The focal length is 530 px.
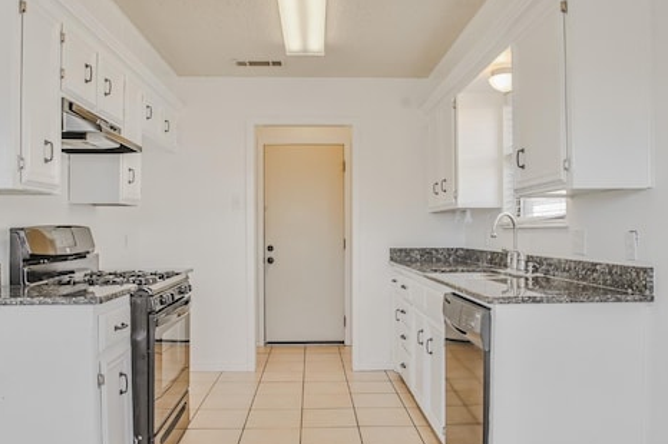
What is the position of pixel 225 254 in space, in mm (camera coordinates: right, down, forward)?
(-896, 269, 4411)

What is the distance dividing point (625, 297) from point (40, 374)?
2.19 metres

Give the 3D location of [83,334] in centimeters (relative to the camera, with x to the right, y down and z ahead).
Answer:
(-92, 41, 195)

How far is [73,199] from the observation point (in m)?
3.05

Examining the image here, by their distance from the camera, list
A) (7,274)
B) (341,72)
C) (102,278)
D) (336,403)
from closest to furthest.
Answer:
(7,274), (102,278), (336,403), (341,72)

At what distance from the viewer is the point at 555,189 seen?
6.97 feet

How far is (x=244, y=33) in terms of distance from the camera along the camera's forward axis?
3.52 metres

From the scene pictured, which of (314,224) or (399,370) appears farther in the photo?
(314,224)

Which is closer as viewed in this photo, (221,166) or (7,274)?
(7,274)

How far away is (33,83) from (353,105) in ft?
9.17

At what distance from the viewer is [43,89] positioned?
2.13m

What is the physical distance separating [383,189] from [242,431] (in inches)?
89.5

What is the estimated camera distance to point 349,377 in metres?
4.22

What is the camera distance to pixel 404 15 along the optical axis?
129 inches

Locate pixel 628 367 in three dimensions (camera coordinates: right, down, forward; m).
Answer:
(1.11, 0.55, 1.99)

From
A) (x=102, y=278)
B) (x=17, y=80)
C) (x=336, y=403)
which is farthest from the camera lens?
(x=336, y=403)

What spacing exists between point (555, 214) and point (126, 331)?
7.27 feet

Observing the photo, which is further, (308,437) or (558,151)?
(308,437)

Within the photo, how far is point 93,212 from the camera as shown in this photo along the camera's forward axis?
3385mm

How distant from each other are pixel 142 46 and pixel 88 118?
1.42 m

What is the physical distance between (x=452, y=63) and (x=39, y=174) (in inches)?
113

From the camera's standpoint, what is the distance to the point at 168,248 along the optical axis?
440cm

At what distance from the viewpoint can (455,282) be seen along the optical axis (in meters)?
2.53
